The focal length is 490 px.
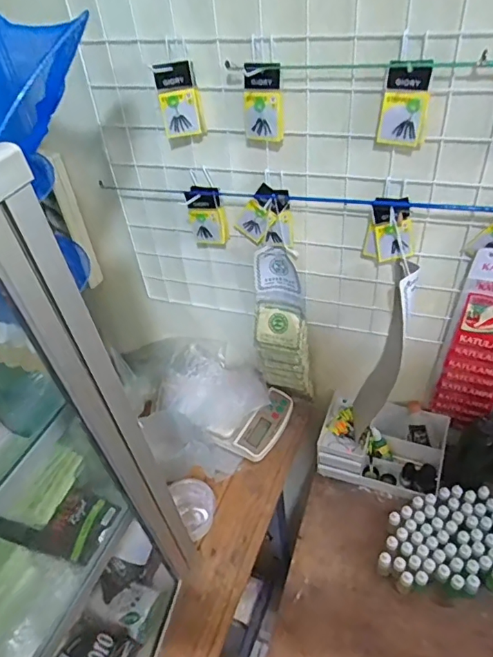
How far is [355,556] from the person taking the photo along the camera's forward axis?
0.838 metres

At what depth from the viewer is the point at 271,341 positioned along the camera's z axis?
2.923ft

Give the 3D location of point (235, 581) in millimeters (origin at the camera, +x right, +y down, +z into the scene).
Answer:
(-17, 400, 769)

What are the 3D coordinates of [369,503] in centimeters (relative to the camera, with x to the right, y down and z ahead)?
(22.8, 32.3, 89.8)

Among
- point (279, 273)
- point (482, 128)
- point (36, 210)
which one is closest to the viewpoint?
point (36, 210)

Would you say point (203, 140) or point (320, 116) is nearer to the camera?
point (320, 116)

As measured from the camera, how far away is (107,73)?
2.278 feet

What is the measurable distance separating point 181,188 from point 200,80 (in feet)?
0.554

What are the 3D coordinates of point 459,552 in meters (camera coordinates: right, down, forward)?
(0.351, 0.369, 0.801)

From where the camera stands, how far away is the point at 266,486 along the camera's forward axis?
35.42 inches

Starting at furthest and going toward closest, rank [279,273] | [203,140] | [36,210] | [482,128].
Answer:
1. [279,273]
2. [203,140]
3. [482,128]
4. [36,210]

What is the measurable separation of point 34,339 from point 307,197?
465mm

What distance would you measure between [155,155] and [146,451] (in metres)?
0.453

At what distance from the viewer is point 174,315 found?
102.3 cm

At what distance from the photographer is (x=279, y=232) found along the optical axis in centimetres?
76.3

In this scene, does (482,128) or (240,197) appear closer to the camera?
(482,128)

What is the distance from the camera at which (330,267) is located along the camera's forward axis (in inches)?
31.34

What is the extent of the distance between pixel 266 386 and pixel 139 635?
48.4 cm

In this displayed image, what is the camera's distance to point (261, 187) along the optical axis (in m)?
0.728

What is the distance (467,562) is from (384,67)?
75.0 centimetres

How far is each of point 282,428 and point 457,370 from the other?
33.2 cm

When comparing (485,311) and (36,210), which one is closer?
(36,210)

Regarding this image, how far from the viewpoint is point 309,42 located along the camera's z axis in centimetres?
59.0
